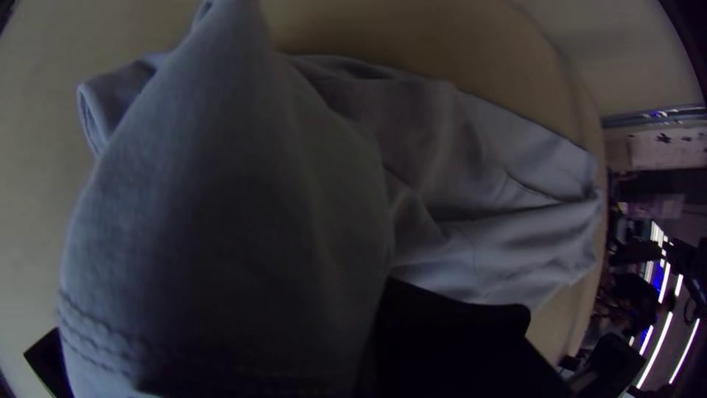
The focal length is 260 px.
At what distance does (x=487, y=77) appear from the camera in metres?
0.166

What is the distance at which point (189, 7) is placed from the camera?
3.77 inches

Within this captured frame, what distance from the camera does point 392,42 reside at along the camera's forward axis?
132mm

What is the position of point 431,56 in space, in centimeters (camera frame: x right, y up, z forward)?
(6.3, 9.8, 14.3)

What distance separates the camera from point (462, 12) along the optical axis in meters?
0.161

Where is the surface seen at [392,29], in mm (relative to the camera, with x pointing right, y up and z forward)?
(35, 109, 132)

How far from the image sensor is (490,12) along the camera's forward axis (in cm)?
18.1

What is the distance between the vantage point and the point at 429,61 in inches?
5.58

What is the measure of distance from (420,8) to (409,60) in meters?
0.061

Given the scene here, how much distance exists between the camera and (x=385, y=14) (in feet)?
0.428

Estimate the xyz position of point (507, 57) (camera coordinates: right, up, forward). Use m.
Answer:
(0.171, 0.146, 0.183)

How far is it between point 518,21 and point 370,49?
11.32 inches

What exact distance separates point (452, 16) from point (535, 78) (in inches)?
5.94

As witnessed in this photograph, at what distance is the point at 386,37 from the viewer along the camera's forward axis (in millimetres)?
130

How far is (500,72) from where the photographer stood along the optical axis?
175 millimetres
